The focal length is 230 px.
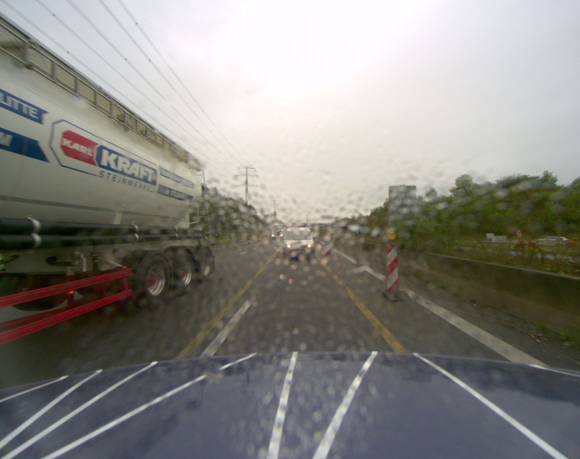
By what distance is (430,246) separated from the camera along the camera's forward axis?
22.4 feet

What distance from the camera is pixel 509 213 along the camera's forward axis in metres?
53.7

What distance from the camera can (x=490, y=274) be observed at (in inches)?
171

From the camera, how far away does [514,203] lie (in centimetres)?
5729

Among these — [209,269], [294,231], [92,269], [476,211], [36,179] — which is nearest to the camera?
[36,179]

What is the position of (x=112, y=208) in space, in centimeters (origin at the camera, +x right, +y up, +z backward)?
(-280, 32, -380)

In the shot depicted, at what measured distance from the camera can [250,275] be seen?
927cm

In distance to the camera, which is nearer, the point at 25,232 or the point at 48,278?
the point at 25,232

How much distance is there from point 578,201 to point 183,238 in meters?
83.2

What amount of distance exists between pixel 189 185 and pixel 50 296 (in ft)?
11.7

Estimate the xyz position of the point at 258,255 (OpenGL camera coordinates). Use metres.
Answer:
(-2.20, -1.87, -16.86)

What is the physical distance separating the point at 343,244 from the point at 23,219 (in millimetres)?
20387

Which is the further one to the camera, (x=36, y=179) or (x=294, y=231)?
(x=294, y=231)

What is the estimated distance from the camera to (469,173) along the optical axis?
72.6 meters

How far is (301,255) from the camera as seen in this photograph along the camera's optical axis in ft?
40.3

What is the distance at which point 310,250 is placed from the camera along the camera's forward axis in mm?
12815

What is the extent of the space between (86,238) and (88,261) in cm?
63

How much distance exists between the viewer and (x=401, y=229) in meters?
7.66

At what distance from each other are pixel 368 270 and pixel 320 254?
6653mm

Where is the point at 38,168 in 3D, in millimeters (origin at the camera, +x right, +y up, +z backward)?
(-2745, 664, -2655)

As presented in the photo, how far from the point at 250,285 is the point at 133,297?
3680mm

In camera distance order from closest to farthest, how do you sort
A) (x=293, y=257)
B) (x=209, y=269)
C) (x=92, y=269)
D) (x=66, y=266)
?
(x=92, y=269) → (x=66, y=266) → (x=209, y=269) → (x=293, y=257)

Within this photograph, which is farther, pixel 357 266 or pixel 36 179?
pixel 357 266
